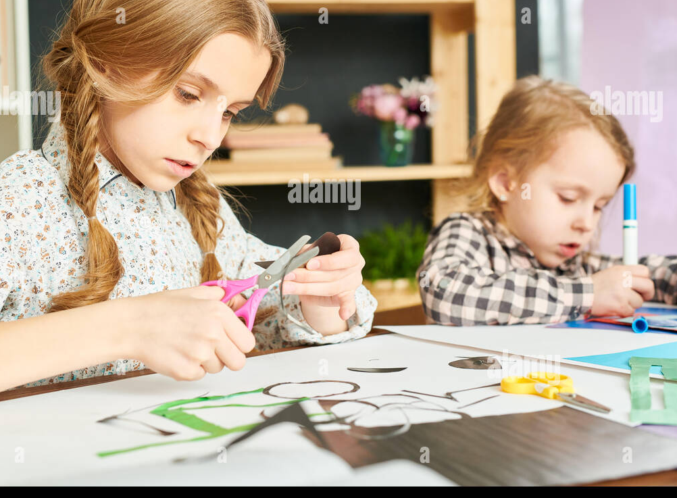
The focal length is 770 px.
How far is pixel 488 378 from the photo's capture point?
28.8 inches

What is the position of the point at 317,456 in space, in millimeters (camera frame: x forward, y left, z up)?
(513, 14, -137)

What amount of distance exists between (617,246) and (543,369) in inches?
51.7

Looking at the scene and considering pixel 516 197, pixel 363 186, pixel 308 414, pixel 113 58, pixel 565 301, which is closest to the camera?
pixel 308 414

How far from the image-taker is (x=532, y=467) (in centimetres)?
49

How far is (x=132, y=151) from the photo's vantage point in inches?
35.6

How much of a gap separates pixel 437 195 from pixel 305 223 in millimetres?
411

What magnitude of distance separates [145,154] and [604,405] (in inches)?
22.2

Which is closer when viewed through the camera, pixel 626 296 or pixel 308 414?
pixel 308 414

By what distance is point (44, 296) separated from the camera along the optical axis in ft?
2.96

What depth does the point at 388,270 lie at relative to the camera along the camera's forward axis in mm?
2066

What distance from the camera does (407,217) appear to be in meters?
2.41

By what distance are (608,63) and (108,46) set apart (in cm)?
148

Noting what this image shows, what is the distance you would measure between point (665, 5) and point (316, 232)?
1.14 meters

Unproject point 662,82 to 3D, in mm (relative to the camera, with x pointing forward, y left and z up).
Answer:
(1959, -822, 422)

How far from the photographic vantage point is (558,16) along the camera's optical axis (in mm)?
3286

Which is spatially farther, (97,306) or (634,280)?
(634,280)

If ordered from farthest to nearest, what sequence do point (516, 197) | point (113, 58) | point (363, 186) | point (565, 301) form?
point (363, 186) → point (516, 197) → point (565, 301) → point (113, 58)

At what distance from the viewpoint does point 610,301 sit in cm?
114

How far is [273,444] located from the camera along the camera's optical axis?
0.54 m

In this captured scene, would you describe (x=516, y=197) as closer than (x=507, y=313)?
No

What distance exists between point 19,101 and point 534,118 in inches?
47.6

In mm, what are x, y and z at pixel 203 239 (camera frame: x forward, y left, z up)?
(1132, 200, 14)
